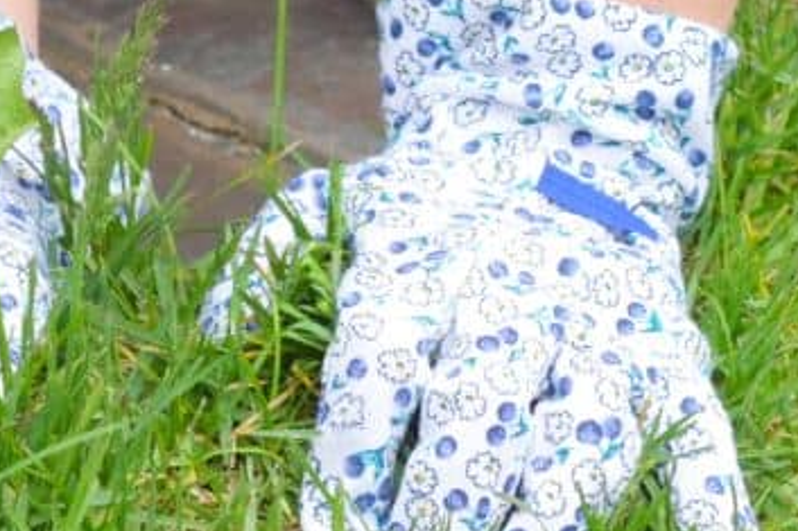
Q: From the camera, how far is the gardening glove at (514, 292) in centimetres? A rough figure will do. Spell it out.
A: one hundred fifteen centimetres
